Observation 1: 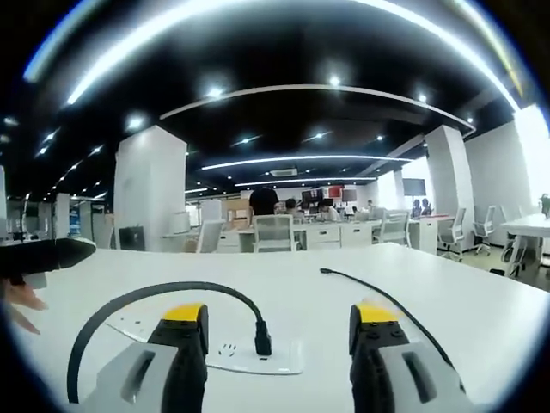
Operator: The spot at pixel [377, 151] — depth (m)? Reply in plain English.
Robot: Estimated at 4.75m.
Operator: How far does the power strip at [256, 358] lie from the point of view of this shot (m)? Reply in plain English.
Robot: I'd estimate 0.15m.
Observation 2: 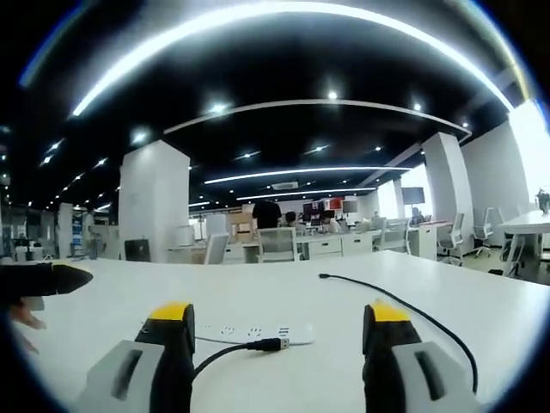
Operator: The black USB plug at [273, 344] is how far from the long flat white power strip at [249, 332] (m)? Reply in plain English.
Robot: About 0.06m apart.
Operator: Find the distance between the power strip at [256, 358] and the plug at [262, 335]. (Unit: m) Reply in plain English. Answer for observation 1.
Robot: My estimate is 0.03m.
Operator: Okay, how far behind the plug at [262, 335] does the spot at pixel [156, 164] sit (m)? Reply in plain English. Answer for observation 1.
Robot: 2.11m.
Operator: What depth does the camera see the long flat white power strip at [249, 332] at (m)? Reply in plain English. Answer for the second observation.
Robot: About 0.23m from the camera.
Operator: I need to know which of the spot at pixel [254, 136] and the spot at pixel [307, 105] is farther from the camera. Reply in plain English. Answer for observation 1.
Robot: I'd go with the spot at pixel [254, 136].
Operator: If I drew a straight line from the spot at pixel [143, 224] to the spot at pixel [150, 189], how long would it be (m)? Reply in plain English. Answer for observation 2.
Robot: That's roughly 0.55m.
